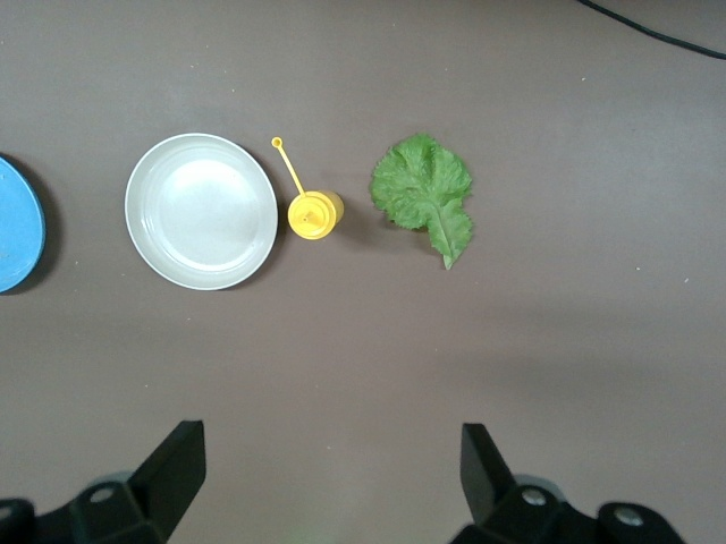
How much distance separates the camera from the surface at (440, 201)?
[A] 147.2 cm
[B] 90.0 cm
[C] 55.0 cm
C
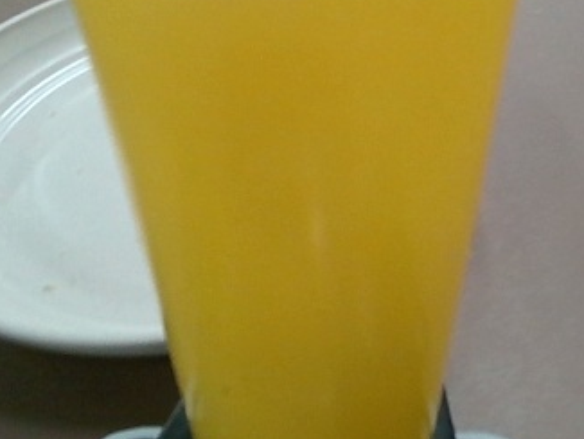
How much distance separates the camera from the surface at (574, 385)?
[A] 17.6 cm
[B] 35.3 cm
A
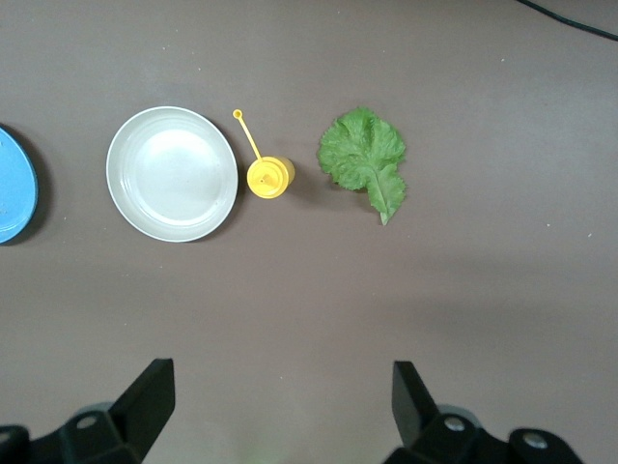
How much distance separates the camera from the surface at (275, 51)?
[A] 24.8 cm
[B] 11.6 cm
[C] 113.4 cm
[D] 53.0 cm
D
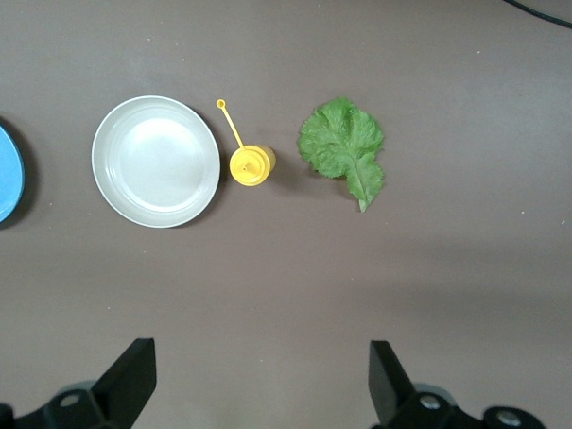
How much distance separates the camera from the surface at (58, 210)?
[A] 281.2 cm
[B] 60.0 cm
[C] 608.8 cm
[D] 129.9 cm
B
